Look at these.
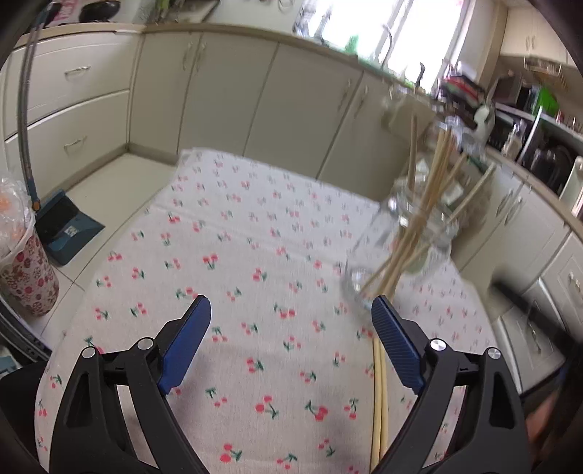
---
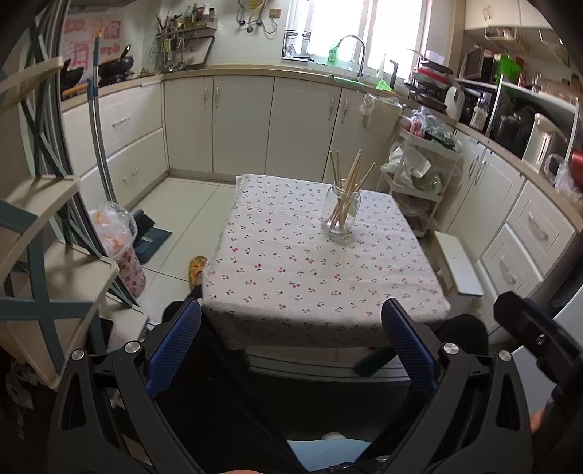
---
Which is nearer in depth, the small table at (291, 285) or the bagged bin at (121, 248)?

small table

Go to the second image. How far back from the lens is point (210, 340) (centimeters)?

33.2

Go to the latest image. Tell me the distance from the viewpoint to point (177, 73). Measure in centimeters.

99.3

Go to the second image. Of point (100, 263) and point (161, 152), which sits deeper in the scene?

point (161, 152)

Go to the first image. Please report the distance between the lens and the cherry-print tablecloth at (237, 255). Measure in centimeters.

21.2

